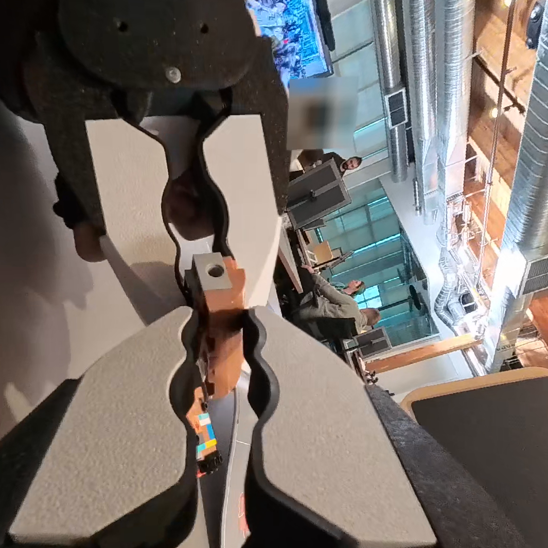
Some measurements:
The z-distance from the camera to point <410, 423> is 0.09 m.
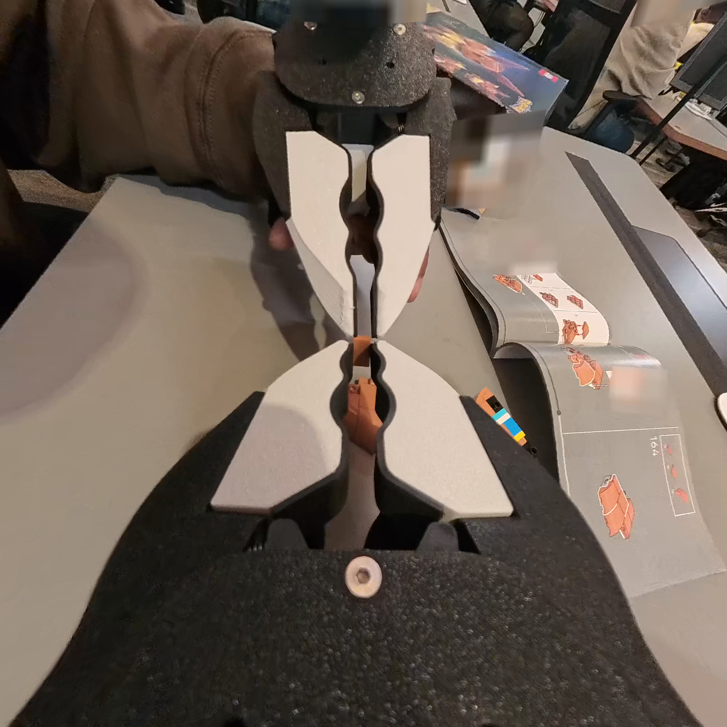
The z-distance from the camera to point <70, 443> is 0.15 m.
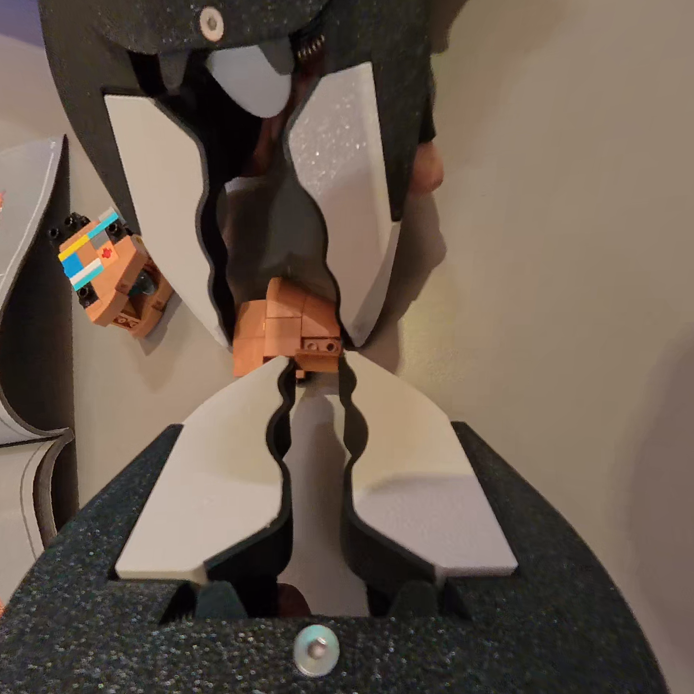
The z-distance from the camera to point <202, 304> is 0.15 m.
